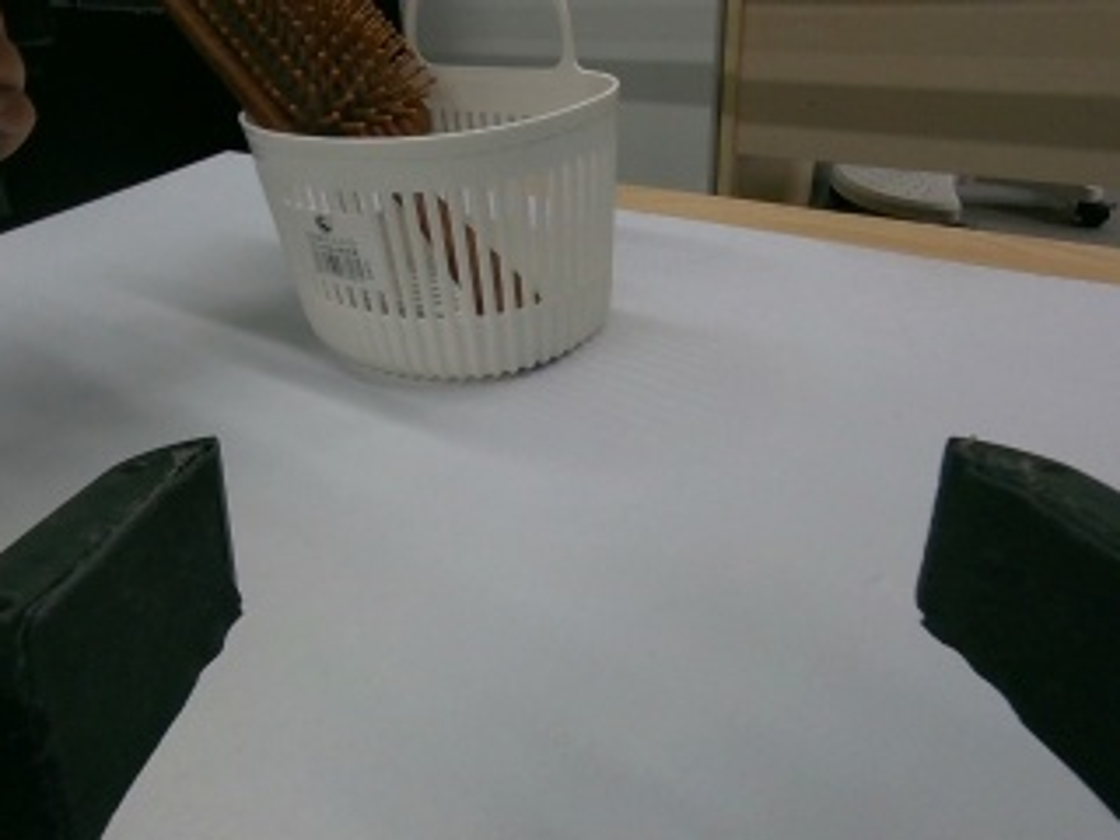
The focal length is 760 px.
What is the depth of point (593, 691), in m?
0.19
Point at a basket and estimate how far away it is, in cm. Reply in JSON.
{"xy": [442, 229], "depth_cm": 27.4}
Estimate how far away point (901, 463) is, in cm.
25.1
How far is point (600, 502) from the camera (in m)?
0.25
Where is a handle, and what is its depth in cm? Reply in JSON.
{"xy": [565, 43], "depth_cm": 30.8}
